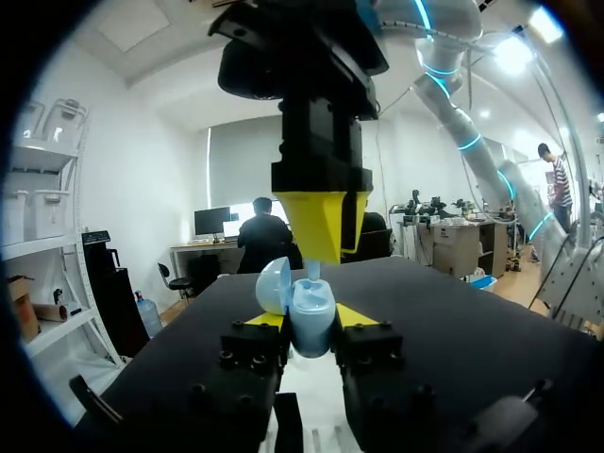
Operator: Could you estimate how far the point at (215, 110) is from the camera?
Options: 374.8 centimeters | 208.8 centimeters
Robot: 208.8 centimeters
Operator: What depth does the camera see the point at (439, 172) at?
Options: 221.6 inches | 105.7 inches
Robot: 105.7 inches
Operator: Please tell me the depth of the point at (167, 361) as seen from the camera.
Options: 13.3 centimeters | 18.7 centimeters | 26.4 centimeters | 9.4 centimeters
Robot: 18.7 centimeters
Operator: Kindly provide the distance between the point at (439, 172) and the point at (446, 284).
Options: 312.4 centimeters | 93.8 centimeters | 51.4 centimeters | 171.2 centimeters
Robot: 312.4 centimeters
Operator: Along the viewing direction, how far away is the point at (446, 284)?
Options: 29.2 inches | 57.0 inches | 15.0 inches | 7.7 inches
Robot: 15.0 inches
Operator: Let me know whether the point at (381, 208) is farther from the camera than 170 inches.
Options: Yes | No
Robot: No
